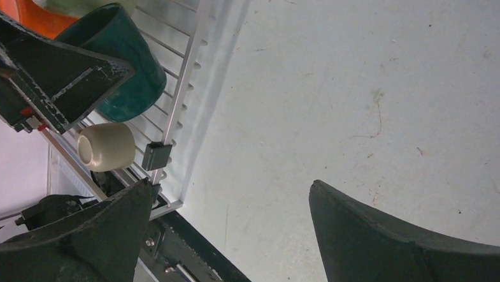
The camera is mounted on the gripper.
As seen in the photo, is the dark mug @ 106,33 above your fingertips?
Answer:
Yes.
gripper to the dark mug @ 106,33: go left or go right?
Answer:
The answer is left.
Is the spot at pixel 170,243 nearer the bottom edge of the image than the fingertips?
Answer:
Yes.
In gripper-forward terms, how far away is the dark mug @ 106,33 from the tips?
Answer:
0.14 m.
